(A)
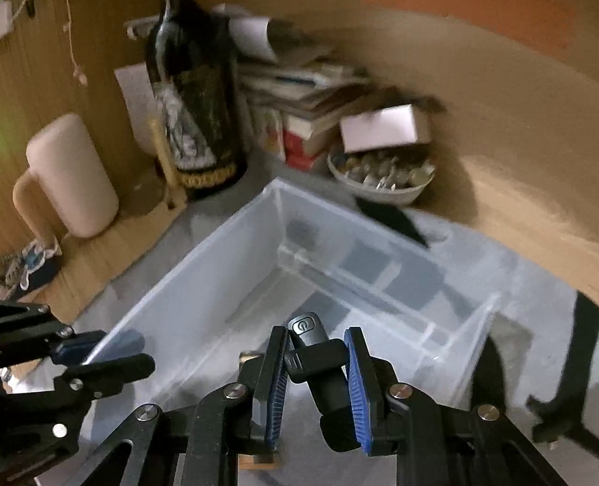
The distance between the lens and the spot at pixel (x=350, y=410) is 3.9 inches.
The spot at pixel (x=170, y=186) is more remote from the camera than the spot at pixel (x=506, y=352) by 7.0 inches.
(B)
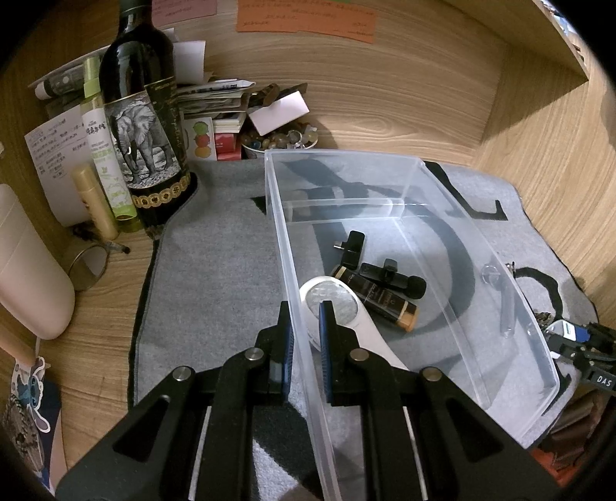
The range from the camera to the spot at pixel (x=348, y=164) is 8.5 inches.
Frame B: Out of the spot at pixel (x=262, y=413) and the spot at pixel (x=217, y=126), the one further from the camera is the spot at pixel (x=217, y=126).
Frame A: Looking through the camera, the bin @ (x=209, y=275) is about 7.1 inches away.
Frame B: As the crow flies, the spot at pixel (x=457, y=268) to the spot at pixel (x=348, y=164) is 5.6 inches.
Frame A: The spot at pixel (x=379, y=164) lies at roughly 10.2 inches from the camera.
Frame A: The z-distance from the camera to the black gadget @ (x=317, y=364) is 4.3 inches.
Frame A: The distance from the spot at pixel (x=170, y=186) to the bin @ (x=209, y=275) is 9.0 inches.
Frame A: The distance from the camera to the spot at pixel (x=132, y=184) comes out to 14.9 inches.
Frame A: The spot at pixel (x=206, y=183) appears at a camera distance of 10.5 inches.
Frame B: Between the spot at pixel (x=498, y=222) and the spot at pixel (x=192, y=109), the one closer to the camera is the spot at pixel (x=192, y=109).
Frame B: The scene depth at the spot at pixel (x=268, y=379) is 2.7 inches.
